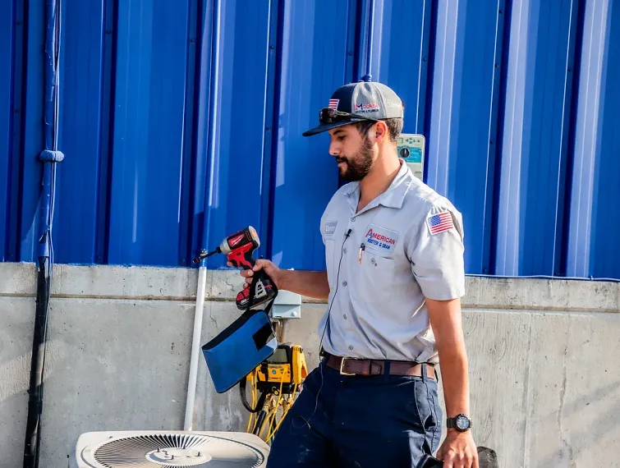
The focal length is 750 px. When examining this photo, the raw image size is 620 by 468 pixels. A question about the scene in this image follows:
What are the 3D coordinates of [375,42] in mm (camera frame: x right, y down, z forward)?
(386, -1126, 4383)

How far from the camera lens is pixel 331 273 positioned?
3.19 meters

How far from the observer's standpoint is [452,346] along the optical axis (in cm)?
271

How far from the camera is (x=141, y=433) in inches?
133

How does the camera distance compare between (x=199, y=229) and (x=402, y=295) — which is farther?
(x=199, y=229)

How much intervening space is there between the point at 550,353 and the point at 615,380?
460 millimetres

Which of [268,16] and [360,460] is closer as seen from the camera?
[360,460]

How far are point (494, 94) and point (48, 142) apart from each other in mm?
2615

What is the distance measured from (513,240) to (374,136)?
1811 millimetres

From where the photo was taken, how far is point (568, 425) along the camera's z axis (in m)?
4.52

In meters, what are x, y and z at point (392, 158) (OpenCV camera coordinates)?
(0.35, -0.32, 3.13)

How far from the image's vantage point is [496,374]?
4.45 meters

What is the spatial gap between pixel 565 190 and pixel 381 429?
246 centimetres

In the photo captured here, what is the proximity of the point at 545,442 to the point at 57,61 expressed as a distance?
11.8 feet

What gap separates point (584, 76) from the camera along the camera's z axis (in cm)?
458

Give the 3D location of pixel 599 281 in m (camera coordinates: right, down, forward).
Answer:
(1.80, 0.29, 4.62)

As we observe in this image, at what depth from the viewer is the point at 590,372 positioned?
14.9 ft

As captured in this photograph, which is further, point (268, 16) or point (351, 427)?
point (268, 16)

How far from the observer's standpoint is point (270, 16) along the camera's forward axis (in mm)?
4305

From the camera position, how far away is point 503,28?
4516 mm

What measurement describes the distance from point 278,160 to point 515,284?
1605 millimetres
